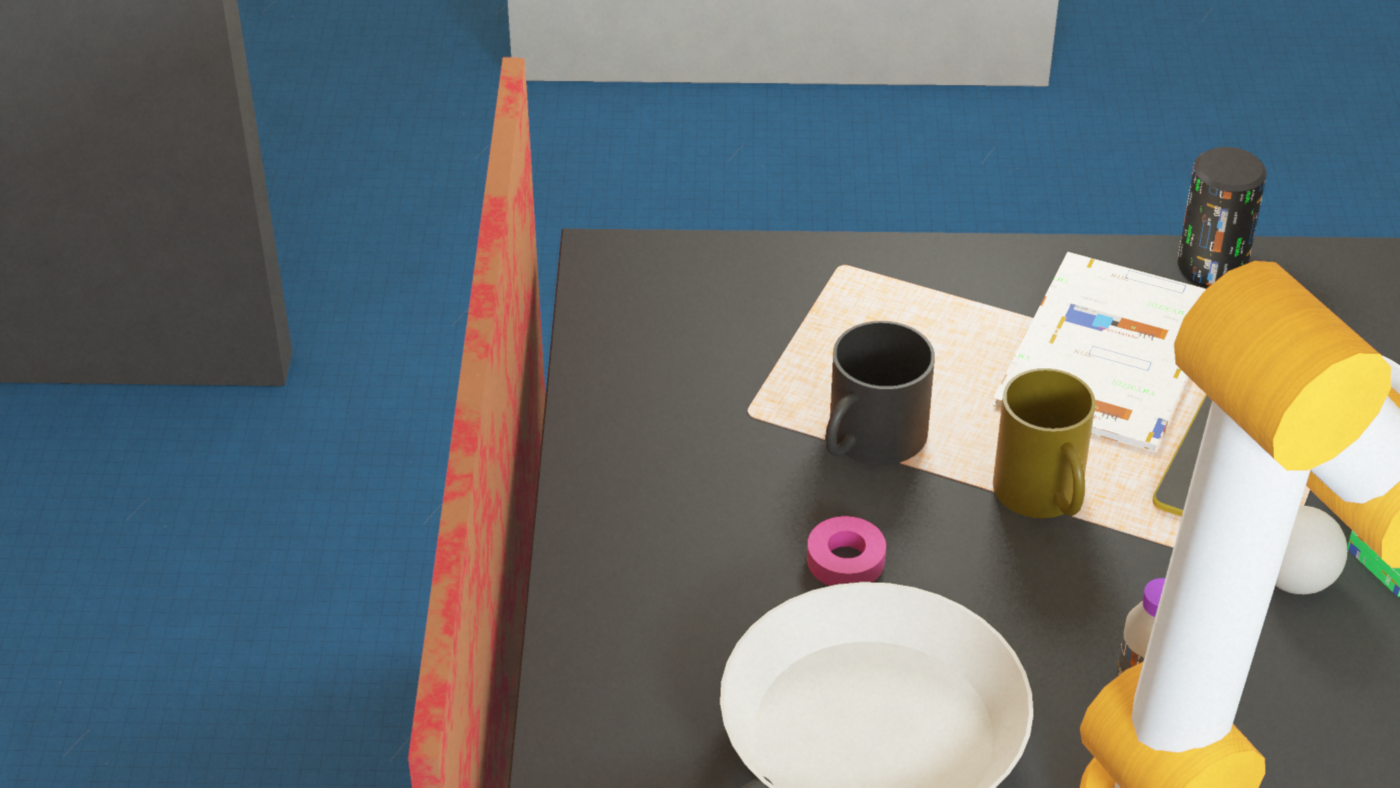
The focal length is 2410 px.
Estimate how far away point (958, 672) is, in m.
1.922
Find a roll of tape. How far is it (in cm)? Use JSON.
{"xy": [849, 537], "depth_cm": 202.0}
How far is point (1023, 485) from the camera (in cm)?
203.0
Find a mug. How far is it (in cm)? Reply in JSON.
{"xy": [879, 410], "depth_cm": 205.2}
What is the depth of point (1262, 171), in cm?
220.4
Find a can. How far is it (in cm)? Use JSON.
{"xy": [1221, 213], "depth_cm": 220.8}
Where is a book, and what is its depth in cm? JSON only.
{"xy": [1112, 344], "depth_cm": 219.8}
